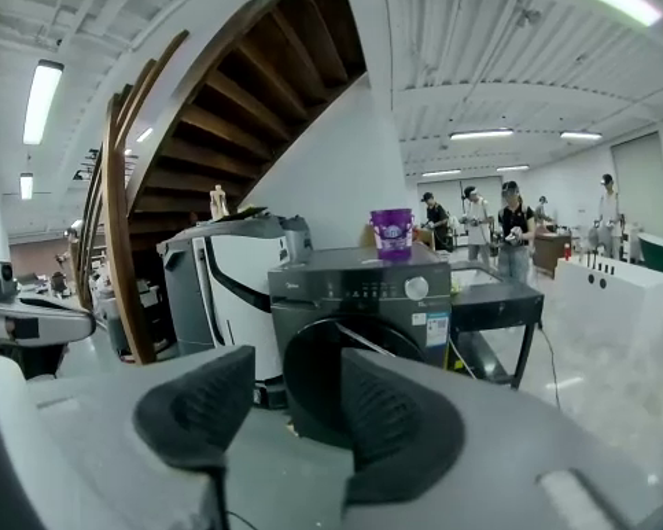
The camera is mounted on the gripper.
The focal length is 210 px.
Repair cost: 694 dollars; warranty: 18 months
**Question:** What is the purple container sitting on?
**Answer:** The purple container is on top of the dark front-loading washing machine.

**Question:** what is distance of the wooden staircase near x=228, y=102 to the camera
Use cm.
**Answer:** I'd estimate 104.4 centimeters.

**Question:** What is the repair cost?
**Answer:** 694 dollars

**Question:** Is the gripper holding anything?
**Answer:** No, the gripper's jaws are open and empty.

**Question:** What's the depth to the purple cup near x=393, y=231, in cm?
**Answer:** About 74.1 centimeters.

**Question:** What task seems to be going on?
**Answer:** Possibly a laundry task

